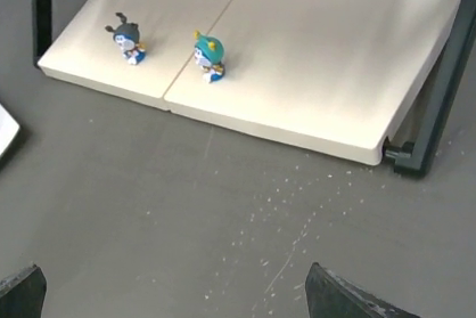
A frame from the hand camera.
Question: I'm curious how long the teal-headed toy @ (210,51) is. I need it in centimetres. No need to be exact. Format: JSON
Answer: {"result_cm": 5}

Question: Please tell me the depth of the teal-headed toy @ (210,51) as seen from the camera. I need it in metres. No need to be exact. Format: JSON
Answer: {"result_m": 0.42}

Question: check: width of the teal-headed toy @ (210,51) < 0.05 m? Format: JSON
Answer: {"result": true}

